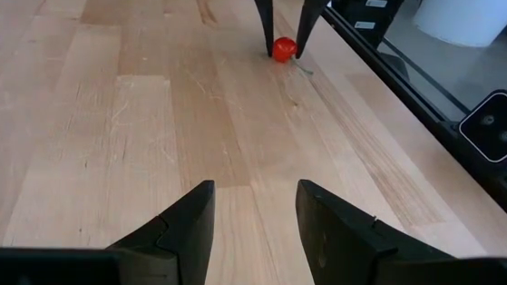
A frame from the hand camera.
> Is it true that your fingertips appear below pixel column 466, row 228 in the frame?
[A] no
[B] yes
[A] no
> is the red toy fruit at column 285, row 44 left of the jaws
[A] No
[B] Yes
[A] No
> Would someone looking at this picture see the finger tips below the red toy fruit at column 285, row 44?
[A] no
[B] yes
[B] yes
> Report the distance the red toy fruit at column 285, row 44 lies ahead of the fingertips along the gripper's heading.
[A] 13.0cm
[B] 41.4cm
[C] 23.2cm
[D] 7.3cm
[C] 23.2cm
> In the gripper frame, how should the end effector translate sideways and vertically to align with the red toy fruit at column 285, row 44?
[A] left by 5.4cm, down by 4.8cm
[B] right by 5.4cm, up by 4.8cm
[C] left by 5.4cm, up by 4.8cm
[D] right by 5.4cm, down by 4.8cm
[B] right by 5.4cm, up by 4.8cm
